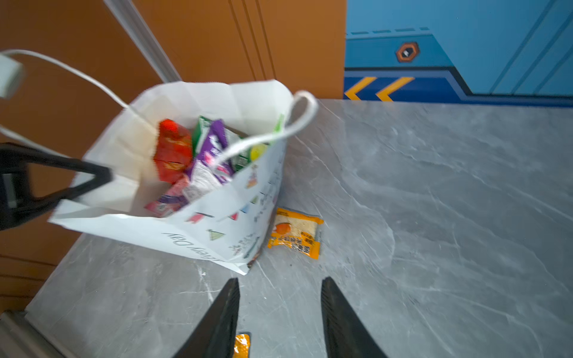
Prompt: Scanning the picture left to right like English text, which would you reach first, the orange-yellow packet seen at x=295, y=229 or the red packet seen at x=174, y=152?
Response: the red packet

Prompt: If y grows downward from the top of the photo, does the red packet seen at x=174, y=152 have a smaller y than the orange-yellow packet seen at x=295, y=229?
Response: yes

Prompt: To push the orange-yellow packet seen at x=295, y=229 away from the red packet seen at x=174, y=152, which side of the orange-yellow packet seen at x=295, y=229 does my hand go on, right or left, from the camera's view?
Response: left

